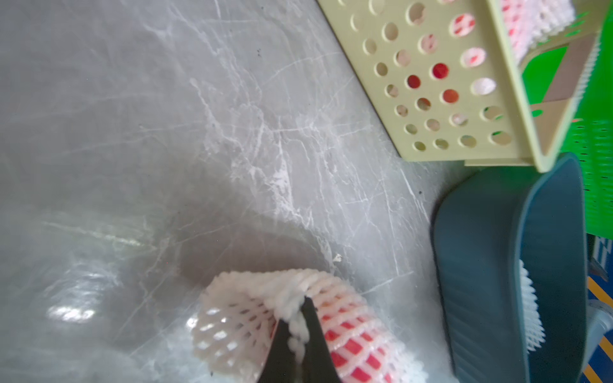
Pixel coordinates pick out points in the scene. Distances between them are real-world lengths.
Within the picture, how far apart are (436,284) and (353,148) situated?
0.161 meters

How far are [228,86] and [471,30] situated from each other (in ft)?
0.379

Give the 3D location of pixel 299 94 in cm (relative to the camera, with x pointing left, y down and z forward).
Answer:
(0.0, -5.5, 13.5)

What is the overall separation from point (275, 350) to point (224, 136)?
0.309 ft

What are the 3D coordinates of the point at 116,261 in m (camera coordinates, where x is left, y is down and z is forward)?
(0.082, 0.031, 0.096)

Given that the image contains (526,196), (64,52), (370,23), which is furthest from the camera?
(526,196)

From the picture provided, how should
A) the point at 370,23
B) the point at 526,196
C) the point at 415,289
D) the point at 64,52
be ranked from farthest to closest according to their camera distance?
the point at 415,289, the point at 526,196, the point at 370,23, the point at 64,52

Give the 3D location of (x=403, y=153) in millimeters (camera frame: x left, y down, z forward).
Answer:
(-84, -26, 173)

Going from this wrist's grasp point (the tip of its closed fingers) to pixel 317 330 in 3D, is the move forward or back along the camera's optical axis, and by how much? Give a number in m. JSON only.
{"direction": "back", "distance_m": 0.021}

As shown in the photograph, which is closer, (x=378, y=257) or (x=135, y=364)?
(x=135, y=364)

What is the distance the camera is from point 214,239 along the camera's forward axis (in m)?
0.115

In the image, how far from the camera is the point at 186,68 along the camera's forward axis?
0.106 metres

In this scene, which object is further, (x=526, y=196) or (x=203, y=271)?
(x=526, y=196)

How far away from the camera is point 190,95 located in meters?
0.107

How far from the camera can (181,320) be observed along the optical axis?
10.9 centimetres

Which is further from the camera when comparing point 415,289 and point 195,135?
point 415,289

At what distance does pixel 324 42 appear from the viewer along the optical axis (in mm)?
143

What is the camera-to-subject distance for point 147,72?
3.89 inches

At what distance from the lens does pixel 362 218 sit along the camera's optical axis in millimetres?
163

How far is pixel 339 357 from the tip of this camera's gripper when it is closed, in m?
0.027

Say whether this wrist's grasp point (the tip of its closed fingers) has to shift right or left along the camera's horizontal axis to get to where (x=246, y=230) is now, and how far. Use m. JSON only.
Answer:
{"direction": "left", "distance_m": 0.031}

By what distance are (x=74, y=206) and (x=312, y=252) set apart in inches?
4.73

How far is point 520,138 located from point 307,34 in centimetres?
12.9

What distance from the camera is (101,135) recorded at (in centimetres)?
9.2

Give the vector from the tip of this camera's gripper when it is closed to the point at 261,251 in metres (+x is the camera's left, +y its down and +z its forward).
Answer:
(0.023, -0.016, 0.032)

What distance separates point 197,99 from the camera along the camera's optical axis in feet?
0.356
